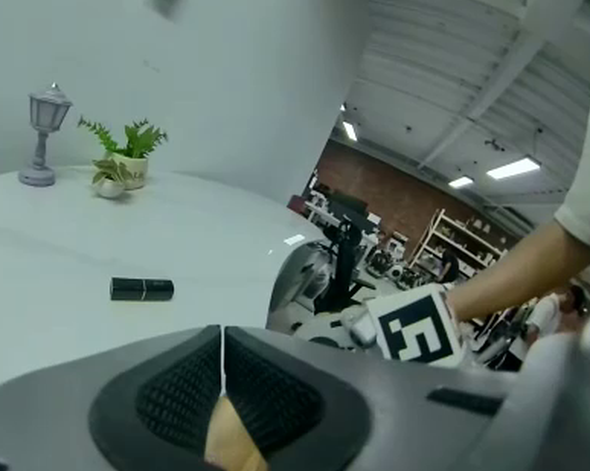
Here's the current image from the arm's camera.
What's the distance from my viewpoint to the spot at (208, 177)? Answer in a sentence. Its depth is about 96.1 centimetres.
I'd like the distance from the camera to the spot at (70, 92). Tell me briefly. Maybe 30.6 centimetres.
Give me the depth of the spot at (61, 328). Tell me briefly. Maybe 13.2 centimetres.
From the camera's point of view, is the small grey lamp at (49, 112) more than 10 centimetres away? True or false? true
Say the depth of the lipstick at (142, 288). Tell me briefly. Around 21.6 centimetres.
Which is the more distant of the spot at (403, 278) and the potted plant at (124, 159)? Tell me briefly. Farther: the spot at (403, 278)
